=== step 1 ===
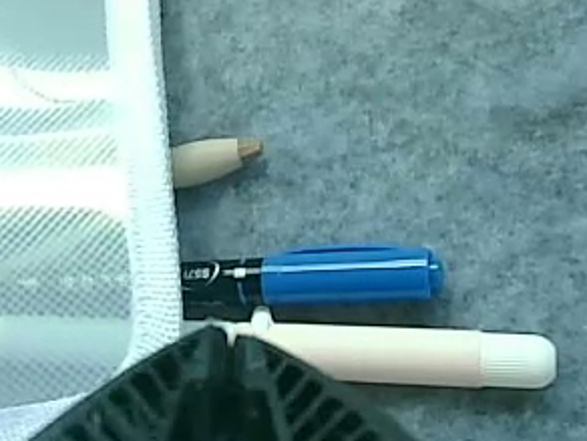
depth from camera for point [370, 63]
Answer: about 23.3 cm
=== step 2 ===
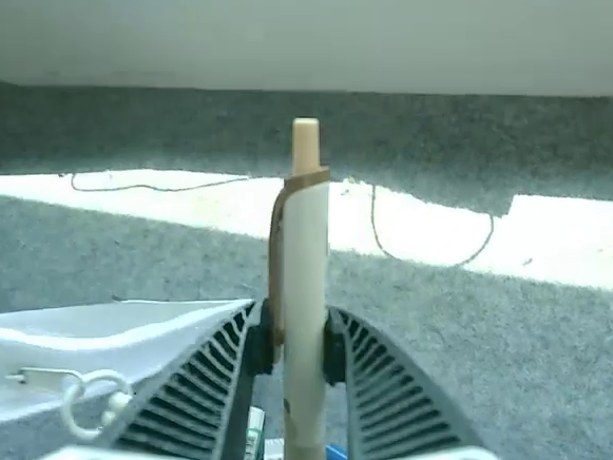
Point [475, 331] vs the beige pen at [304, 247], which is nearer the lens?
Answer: the beige pen at [304, 247]
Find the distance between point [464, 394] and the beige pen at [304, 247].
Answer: about 23.3 cm
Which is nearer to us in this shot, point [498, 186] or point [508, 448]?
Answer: point [508, 448]
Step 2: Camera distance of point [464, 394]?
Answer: about 29.6 cm
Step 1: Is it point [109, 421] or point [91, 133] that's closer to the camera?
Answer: point [109, 421]
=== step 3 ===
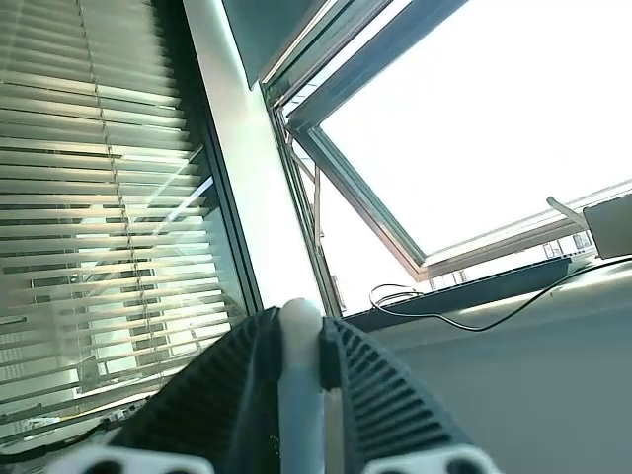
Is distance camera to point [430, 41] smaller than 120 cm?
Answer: yes
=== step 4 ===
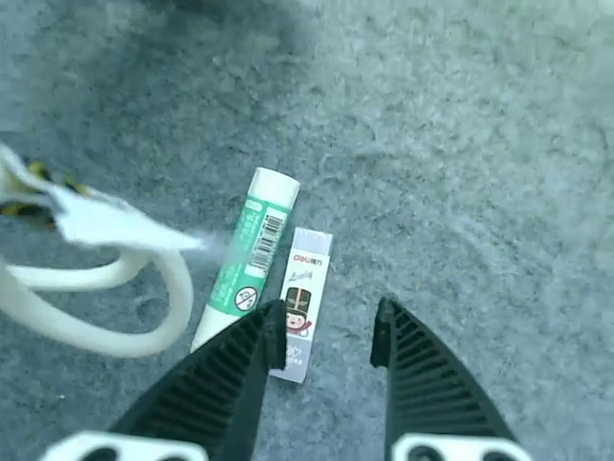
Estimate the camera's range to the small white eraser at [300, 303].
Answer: about 16.9 cm
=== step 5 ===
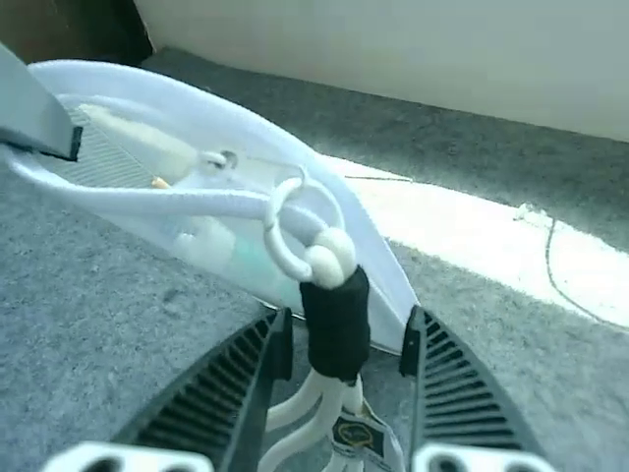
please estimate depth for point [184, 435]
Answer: about 8.1 cm
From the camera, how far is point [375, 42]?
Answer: about 45.5 cm
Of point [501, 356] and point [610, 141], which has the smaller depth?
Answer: point [501, 356]
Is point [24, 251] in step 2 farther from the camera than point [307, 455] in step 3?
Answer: yes
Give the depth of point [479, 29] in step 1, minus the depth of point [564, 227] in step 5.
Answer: -9.8 cm
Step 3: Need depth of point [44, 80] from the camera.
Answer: about 69.2 cm
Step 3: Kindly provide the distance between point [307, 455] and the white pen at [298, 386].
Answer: about 1.9 cm
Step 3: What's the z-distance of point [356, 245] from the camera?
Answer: about 96.2 cm
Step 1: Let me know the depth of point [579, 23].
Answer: about 22.2 cm
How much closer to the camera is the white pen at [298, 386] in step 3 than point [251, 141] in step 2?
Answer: 34.8 cm
